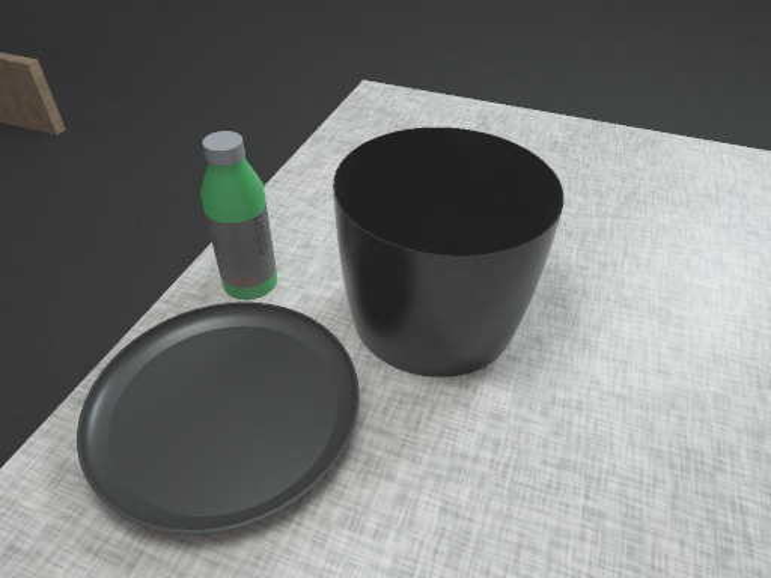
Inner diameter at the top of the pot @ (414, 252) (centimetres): 16.5 cm
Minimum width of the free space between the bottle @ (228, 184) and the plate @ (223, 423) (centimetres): 1.9 cm
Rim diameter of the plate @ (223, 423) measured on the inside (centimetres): 19.6 cm
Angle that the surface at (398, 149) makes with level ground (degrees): 89°
